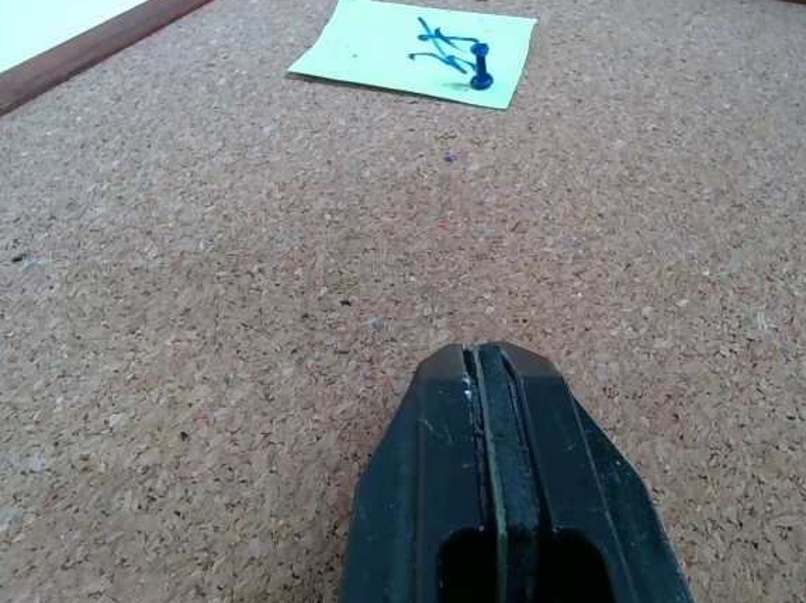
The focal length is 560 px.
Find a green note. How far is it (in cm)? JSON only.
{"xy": [400, 44], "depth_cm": 19.6}
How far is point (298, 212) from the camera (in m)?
0.139
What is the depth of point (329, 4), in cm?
21.7
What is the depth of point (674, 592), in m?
0.055
